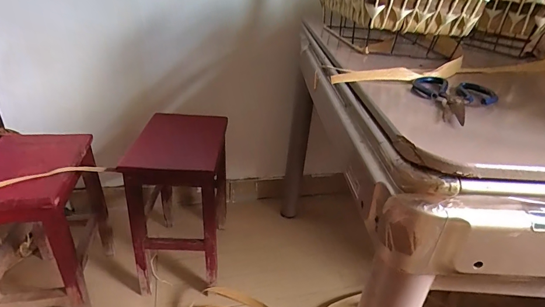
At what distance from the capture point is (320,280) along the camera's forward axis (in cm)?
121.8

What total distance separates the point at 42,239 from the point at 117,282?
0.280 m

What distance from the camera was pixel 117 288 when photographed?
107.9cm

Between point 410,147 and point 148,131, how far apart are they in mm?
969

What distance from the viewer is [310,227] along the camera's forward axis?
1396 millimetres

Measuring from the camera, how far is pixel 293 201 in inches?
56.91

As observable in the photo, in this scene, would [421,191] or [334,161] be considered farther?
[334,161]

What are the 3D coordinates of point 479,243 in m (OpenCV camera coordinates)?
(0.197, 0.085, 0.322)

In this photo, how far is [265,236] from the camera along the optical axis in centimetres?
138.8

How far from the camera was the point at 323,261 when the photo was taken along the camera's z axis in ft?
4.212

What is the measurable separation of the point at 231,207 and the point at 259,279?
352 mm

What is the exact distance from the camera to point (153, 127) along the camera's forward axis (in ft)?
3.671

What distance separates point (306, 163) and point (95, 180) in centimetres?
81.9

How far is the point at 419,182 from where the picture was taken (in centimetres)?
30.7

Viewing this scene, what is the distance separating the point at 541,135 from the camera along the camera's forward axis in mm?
820

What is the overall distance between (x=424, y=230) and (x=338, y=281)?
3.129ft

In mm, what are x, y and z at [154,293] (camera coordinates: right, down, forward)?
(-364, 432, 1045)

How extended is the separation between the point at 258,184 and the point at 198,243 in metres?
0.542

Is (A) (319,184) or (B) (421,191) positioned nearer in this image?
(B) (421,191)

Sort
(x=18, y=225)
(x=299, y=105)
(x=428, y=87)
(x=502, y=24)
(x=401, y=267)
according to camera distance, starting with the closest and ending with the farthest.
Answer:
(x=401, y=267) < (x=428, y=87) < (x=502, y=24) < (x=18, y=225) < (x=299, y=105)

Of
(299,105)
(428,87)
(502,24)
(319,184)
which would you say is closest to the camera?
(428,87)

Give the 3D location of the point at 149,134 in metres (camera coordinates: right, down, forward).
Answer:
(-0.410, -0.063, 1.126)
